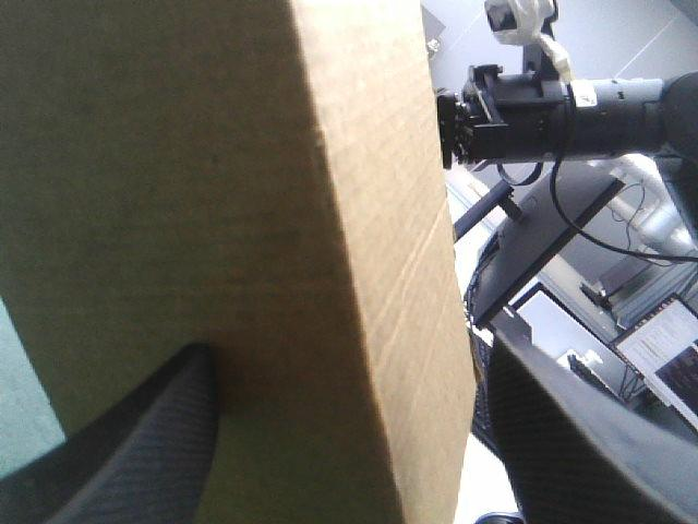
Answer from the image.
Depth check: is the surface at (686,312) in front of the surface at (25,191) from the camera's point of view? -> No.
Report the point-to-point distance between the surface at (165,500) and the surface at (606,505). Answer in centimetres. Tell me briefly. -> Estimated: 6.7 cm.
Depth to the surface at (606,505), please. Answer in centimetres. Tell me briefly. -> About 6.9 cm from the camera.
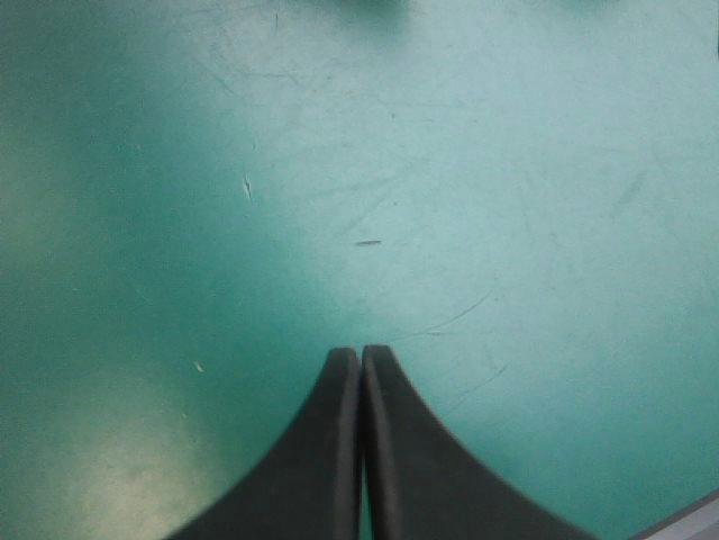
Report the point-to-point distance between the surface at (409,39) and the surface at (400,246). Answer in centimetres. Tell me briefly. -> Estimated: 8.6 cm.
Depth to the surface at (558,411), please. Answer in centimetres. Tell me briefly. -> About 19.5 cm from the camera.
